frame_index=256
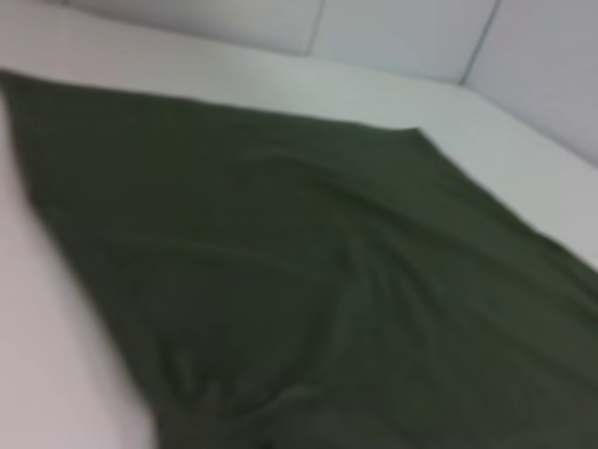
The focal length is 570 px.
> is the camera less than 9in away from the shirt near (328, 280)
no
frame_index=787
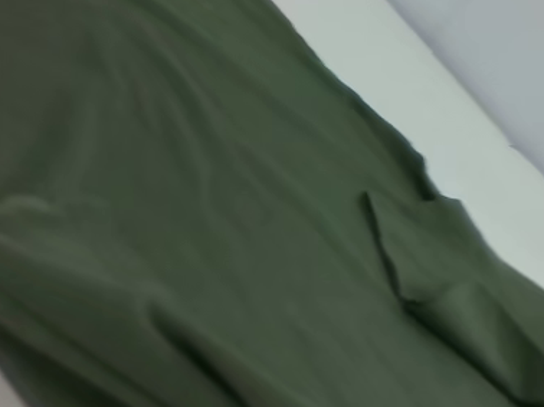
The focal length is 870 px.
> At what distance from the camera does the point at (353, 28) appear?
around 35.1in
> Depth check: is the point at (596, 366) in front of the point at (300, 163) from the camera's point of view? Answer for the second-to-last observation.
yes
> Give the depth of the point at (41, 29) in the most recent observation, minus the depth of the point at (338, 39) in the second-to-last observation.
-20.4in
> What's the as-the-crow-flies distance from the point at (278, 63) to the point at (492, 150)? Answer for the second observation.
around 13.6in
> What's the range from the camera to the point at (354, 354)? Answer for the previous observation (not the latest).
around 13.9in
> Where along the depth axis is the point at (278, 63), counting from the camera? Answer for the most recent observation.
around 25.7in
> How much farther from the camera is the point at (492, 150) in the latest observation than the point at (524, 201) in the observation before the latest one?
8.5in
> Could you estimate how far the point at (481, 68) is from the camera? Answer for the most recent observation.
around 40.9in
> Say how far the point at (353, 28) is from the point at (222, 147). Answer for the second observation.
around 17.2in
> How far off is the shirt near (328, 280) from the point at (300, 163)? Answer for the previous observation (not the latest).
around 7.7in
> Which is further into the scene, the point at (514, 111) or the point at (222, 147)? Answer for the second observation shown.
the point at (514, 111)
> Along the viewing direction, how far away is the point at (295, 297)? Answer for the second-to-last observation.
around 15.1in
